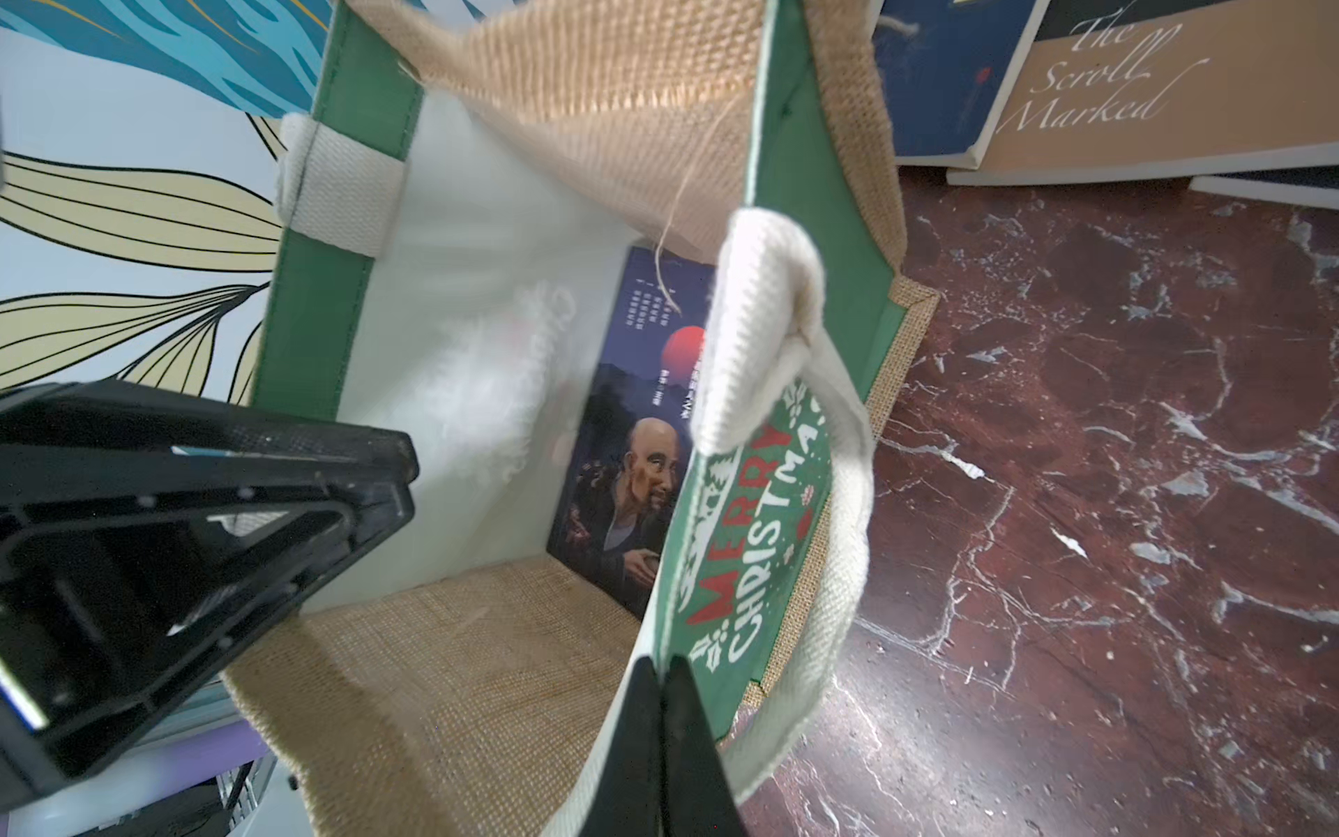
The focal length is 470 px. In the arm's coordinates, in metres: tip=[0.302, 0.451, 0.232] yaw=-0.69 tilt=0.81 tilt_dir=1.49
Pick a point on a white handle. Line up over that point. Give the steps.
White handle: pixel (736, 379)
Going straight down, the gripper lands at: (850, 564)
Gap right in the image ≈ 0.024 m (measured parallel to the ground, though from here the point appears left of the landing spot)
Gap up in the image ≈ 0.052 m
Image right, in the arm's axes = (cos(yaw), sin(yaw)) = (cos(-0.69), sin(-0.69)) = (0.771, -0.637)
Image up, in the arm's axes = (-sin(yaw), cos(yaw)) = (0.637, 0.771)
Move = gap right × image right + gap up × image up = 0.024 × (0.771, -0.637) + 0.052 × (0.637, 0.771) = (0.052, 0.025) m
Target = tip + move = (0.302, 0.451) + (0.052, 0.025) = (0.354, 0.476) m
Distance to move = √(0.052² + 0.025²) = 0.058 m
Already lined up (within 0.02 m)? 0.058 ≥ 0.02, so no
